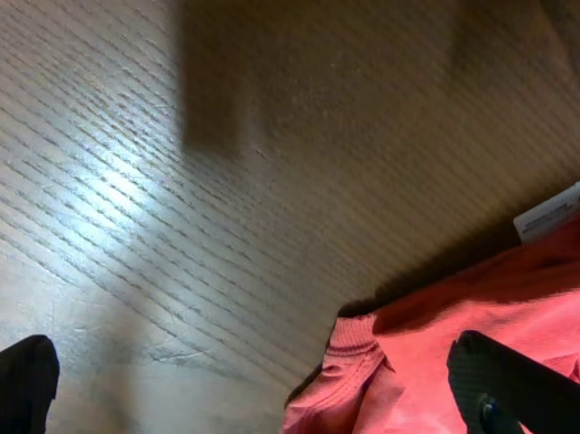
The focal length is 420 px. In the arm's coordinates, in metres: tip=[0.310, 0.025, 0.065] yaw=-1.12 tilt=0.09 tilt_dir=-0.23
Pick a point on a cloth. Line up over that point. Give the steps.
Cloth: at (562, 297)
Where the gripper would land: (241, 219)
Error right in the image ≈ 0.125 m
Error up in the image ≈ -0.024 m
Image right, in the arm's axes = (cos(yaw), sin(yaw)) = (cos(-1.12), sin(-1.12)) = (0.436, -0.900)
Image up, in the arm's axes = (-sin(yaw), cos(yaw)) = (0.900, 0.436)
Move = error right · image right + error up · image up = 0.125 · (0.436, -0.900) + (-0.024) · (0.900, 0.436) = (0.033, -0.123) m
Goal = tip + move = (0.310, 0.025) + (0.033, -0.123) = (0.343, -0.098) m
Length of the move = √(0.033² + (-0.123)²) = 0.127 m
Lined up before the move (within 0.02 m)? 0.127 ≥ 0.02, so no
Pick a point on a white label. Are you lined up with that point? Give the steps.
White label: at (539, 220)
Where the gripper would land: (241, 219)
Error right in the image ≈ 0.123 m
Error up in the image ≈ -0.001 m
Image right, in the arm's axes = (cos(yaw), sin(yaw)) = (cos(-1.12), sin(-1.12)) = (0.436, -0.900)
Image up, in the arm's axes = (-sin(yaw), cos(yaw)) = (0.900, 0.436)
Move = error right · image right + error up · image up = 0.123 · (0.436, -0.900) + (-0.001) · (0.900, 0.436) = (0.053, -0.111) m
Goal = tip + move = (0.310, 0.025) + (0.053, -0.111) = (0.363, -0.086) m
Length of the move = √(0.053² + (-0.111)²) = 0.123 m
Lined up (within 0.02 m)? 0.123 ≥ 0.02, so no
